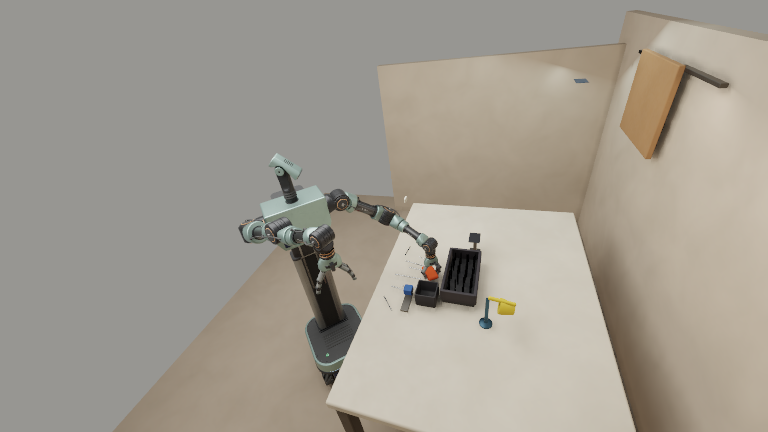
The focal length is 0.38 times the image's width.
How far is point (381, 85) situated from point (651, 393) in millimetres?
3081

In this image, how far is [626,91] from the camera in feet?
7.585

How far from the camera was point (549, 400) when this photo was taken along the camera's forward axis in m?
1.294

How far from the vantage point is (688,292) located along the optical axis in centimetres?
143.0

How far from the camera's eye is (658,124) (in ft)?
5.541

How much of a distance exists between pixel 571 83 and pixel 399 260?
2125 millimetres

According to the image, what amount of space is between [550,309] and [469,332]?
46.0 cm

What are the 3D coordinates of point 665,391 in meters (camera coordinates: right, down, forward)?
(1.405, 0.876, 1.546)

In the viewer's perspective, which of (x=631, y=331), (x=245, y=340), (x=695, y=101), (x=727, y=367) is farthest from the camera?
(x=245, y=340)

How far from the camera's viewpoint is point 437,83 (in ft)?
9.716

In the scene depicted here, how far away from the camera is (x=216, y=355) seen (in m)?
2.545

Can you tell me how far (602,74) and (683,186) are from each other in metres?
1.455

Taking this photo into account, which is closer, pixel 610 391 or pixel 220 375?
pixel 610 391

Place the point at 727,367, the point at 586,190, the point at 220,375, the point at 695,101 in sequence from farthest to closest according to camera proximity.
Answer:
the point at 586,190
the point at 220,375
the point at 695,101
the point at 727,367

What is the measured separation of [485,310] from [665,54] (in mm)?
1819

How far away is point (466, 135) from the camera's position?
10.366 feet

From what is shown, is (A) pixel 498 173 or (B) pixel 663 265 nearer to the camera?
(B) pixel 663 265

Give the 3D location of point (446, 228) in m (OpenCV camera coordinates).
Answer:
(0.472, 0.094, 2.339)

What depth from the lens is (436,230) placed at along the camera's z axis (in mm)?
2334

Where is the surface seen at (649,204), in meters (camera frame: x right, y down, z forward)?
(1.582, -0.069, 1.846)

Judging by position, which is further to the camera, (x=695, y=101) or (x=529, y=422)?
(x=695, y=101)

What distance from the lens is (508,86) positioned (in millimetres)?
2790

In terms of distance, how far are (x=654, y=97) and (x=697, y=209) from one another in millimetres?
727
